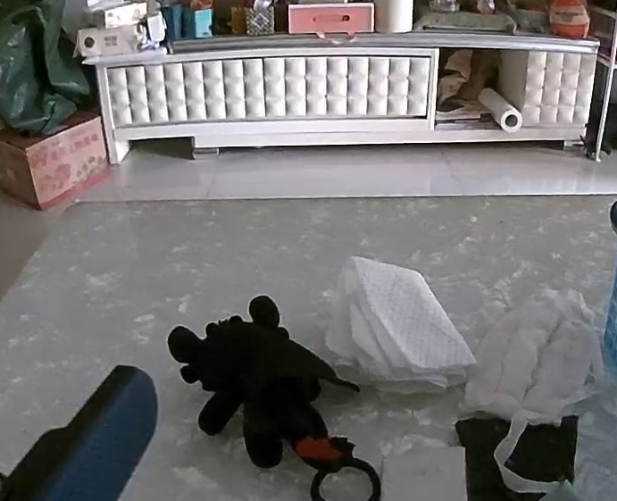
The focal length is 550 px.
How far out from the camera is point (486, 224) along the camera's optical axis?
62.1 centimetres

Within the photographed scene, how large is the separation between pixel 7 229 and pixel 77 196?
0.26 metres

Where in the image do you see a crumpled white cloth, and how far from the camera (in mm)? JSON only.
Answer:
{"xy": [538, 361], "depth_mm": 404}

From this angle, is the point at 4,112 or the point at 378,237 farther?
the point at 4,112

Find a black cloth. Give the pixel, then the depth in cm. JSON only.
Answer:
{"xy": [519, 459], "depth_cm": 33.6}

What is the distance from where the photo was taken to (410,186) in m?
1.63

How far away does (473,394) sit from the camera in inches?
15.45

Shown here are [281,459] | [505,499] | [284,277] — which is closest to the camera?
[505,499]

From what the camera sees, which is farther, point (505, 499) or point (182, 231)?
point (182, 231)

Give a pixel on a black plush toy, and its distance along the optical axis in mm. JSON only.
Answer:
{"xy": [257, 379], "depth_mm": 367}

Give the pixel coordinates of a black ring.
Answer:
(345,488)

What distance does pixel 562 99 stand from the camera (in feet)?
5.63

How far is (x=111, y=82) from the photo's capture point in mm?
1673

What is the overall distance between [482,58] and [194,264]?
1.70 meters

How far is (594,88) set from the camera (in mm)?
1733

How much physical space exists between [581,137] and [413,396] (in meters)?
1.73

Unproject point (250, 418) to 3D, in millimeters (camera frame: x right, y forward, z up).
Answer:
(-41, 360, -114)

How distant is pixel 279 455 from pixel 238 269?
0.25 metres

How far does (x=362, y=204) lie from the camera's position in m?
0.67

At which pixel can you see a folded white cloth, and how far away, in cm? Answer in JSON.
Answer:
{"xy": [396, 336], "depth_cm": 41.4}

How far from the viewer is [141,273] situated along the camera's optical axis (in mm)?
566

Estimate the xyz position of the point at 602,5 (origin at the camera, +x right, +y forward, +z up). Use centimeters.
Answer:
(100.0, 155.7, 84.2)

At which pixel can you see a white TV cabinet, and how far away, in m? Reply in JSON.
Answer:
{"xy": [340, 93], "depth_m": 1.710}
